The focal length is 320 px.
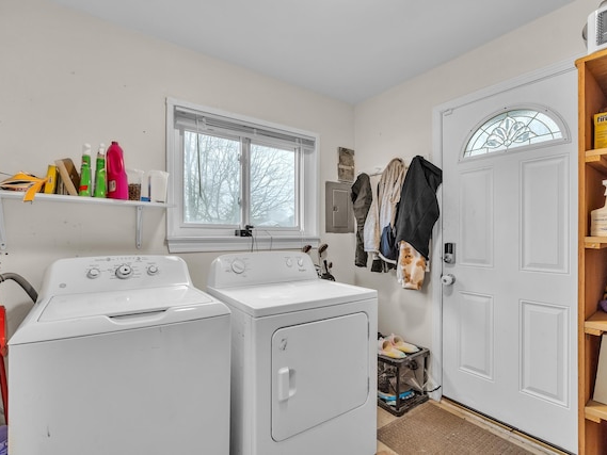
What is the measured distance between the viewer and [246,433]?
140 centimetres

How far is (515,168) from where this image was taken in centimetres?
191

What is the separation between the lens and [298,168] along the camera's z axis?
2.68 meters

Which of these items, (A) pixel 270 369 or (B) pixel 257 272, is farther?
(B) pixel 257 272

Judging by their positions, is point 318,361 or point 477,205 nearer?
point 318,361

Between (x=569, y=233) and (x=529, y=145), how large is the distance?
534 millimetres

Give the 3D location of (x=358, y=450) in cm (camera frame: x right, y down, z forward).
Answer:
(29, 117, 169)

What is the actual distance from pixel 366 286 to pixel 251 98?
181cm

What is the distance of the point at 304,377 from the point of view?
4.87 ft

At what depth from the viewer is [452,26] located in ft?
6.07

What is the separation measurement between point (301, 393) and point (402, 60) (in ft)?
7.13

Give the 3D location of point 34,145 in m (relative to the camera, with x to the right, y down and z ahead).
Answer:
(-1.36, -0.41, 1.58)

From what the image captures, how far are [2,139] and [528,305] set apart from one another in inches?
114

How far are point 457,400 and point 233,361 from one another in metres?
1.62

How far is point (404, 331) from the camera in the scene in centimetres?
253

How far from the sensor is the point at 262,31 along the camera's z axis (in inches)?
74.7

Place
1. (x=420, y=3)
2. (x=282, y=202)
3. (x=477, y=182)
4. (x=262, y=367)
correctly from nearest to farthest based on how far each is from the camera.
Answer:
(x=262, y=367), (x=420, y=3), (x=477, y=182), (x=282, y=202)

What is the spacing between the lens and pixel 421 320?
241 centimetres

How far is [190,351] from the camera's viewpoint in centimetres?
122

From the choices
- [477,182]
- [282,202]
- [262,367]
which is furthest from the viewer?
[282,202]

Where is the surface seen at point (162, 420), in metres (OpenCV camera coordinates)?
(-0.52, 0.72, 1.17)

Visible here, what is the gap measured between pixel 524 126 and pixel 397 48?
2.97ft

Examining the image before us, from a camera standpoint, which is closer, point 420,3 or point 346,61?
point 420,3
